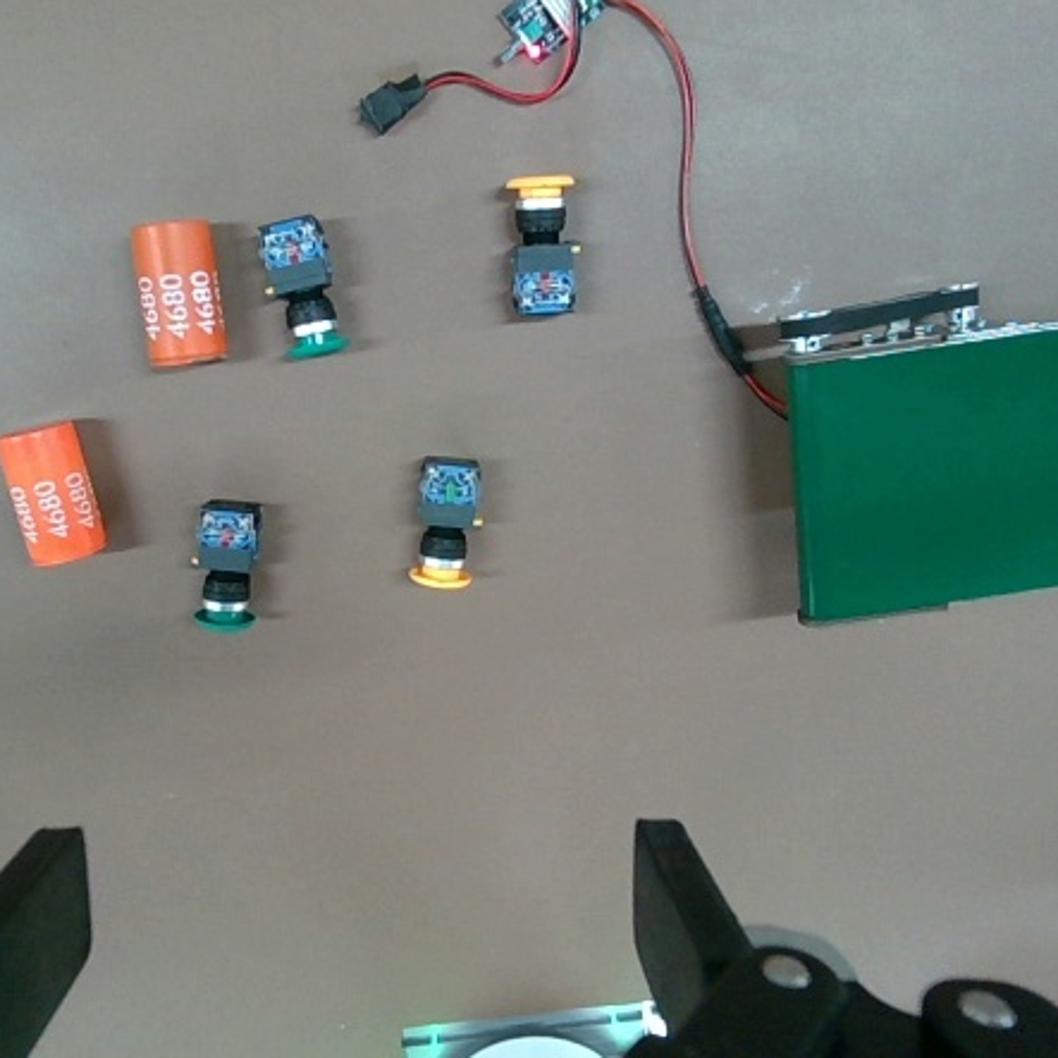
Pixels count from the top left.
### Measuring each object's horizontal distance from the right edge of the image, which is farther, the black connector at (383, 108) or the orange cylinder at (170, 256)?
the orange cylinder

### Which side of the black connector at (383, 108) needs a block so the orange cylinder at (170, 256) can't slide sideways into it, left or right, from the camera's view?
left

